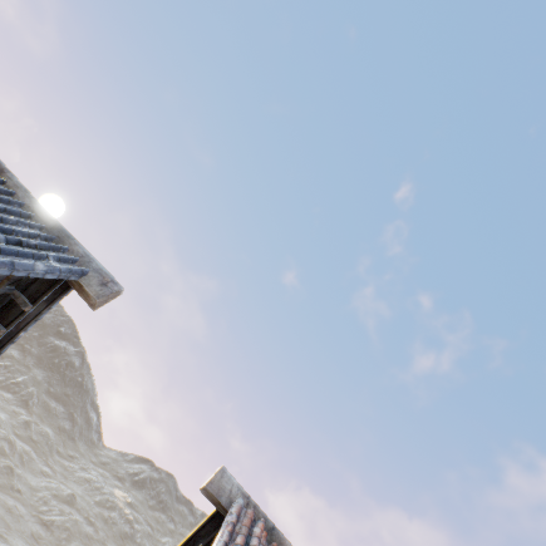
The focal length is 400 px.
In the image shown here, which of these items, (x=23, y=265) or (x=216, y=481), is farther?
(x=216, y=481)

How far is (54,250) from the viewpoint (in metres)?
4.82

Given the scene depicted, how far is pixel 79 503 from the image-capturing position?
62394mm

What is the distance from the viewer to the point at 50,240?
196 inches

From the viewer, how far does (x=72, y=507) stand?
193 feet

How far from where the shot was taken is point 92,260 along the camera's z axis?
513 cm

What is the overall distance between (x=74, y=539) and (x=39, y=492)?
28.3ft

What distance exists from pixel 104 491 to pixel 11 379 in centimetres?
2748

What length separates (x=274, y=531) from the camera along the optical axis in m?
4.85

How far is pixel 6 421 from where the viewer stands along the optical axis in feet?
208

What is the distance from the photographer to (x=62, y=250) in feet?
16.2

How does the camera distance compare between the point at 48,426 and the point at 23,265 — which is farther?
the point at 48,426

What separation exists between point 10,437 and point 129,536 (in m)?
29.5

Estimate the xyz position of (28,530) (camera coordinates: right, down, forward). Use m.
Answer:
(-28.32, 30.05, 44.56)

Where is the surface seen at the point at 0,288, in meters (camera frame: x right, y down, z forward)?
(-3.10, 0.22, 4.73)

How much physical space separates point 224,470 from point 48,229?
12.3ft

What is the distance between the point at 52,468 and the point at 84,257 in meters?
78.7

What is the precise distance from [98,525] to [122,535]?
7.88 metres

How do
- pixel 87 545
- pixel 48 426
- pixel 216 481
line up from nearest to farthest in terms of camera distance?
pixel 216 481
pixel 87 545
pixel 48 426

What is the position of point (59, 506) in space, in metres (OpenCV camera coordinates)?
(-30.81, 34.08, 55.84)

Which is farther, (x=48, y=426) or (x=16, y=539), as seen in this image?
(x=48, y=426)

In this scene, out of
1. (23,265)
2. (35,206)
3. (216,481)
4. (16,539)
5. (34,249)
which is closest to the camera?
(23,265)

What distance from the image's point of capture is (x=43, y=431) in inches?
2851
